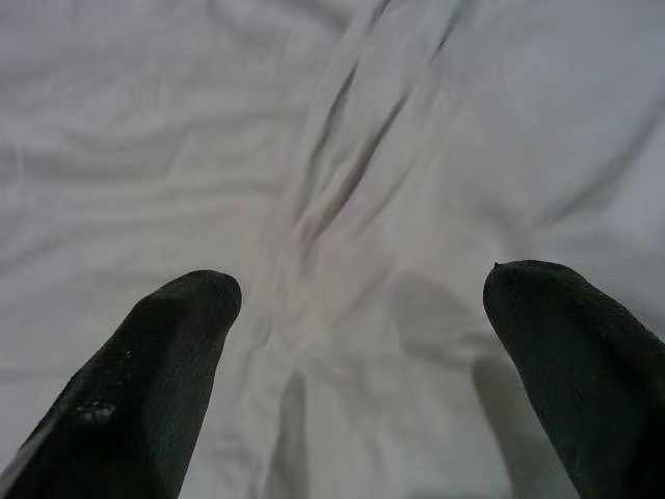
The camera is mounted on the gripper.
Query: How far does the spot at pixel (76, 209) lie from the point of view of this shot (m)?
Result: 0.276 m.
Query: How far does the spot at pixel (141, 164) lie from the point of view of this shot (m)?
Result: 0.281 m.
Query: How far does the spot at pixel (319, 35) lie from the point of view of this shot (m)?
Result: 0.271 m.
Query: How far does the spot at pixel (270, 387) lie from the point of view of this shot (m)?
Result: 0.187 m.
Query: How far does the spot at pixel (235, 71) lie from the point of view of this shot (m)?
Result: 0.293 m.
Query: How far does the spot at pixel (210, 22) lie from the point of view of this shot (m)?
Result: 0.318 m.
